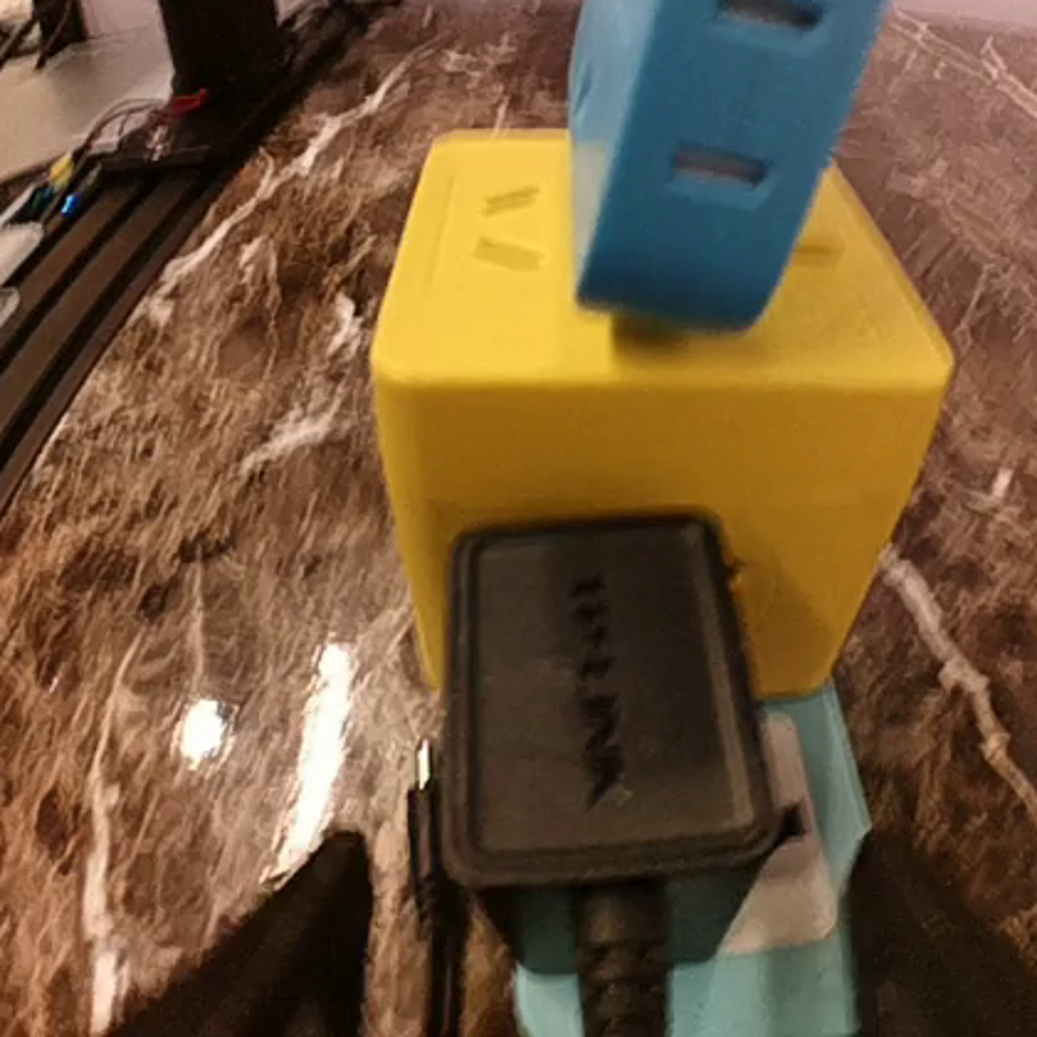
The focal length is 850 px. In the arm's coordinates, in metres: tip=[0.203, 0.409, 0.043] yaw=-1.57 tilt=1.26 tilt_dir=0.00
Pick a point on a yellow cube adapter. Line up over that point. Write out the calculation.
Yellow cube adapter: pixel (660, 408)
Going straight down, the gripper lands at: (613, 876)
Gap right in the picture ≈ 0.004 m
Gap up in the picture ≈ 0.026 m
Picture right, in the arm's axes = (cos(yaw), sin(yaw)) = (cos(-1.57), sin(-1.57)) = (0.001, -1.000)
Picture up, in the arm's axes = (-sin(yaw), cos(yaw)) = (1.000, 0.001)
Move = gap right × picture right + gap up × picture up = 0.004 × (0.001, -1.000) + 0.026 × (1.000, 0.001) = (0.026, -0.004) m
Goal = tip + move = (0.203, 0.409) + (0.026, -0.004) = (0.229, 0.405) m
Length of the move = √(0.026² + (-0.004)²) = 0.026 m
Already lined up (within 0.02 m)? 0.026 ≥ 0.02, so no
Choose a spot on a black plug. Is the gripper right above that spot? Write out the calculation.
Black plug: pixel (598, 704)
Going straight down, the gripper lands at: (613, 876)
Gap right in the picture ≈ -0.001 m
Gap up in the picture ≈ 0.004 m
Picture right, in the arm's axes = (cos(yaw), sin(yaw)) = (cos(-1.57), sin(-1.57)) = (0.001, -1.000)
Picture up, in the arm's axes = (-sin(yaw), cos(yaw)) = (1.000, 0.001)
Move = gap right × picture right + gap up × picture up = -0.001 × (0.001, -1.000) + 0.004 × (1.000, 0.001) = (0.004, 0.001) m
Goal = tip + move = (0.203, 0.409) + (0.004, 0.001) = (0.207, 0.410) m
Length of the move = √(0.004² + 0.001²) = 0.004 m
Lined up (within 0.02 m)? 0.004 < 0.02, so yes
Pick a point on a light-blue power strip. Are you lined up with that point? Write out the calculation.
Light-blue power strip: pixel (796, 976)
Going straight down, the gripper lands at: (613, 876)
Gap right in the picture ≈ 0.028 m
Gap up in the picture ≈ -0.007 m
Picture right, in the arm's axes = (cos(yaw), sin(yaw)) = (cos(-1.57), sin(-1.57)) = (0.001, -1.000)
Picture up, in the arm's axes = (-sin(yaw), cos(yaw)) = (1.000, 0.001)
Move = gap right × picture right + gap up × picture up = 0.028 × (0.001, -1.000) + (-0.007) × (1.000, 0.001) = (-0.007, -0.028) m
Goal = tip + move = (0.203, 0.409) + (-0.007, -0.028) = (0.196, 0.381) m
Length of the move = √((-0.007)² + (-0.028)²) = 0.029 m
Lined up (within 0.02 m)? 0.029 ≥ 0.02, so no
